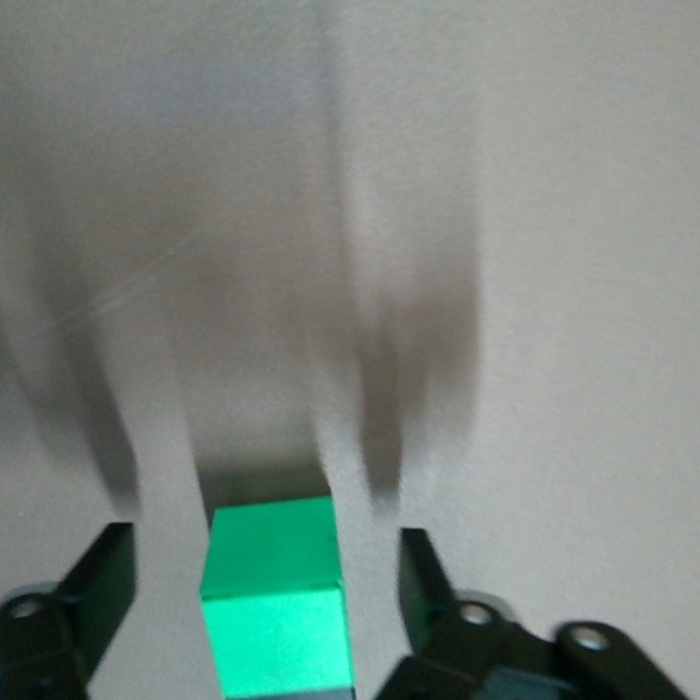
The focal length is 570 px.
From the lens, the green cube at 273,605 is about 13 cm away.
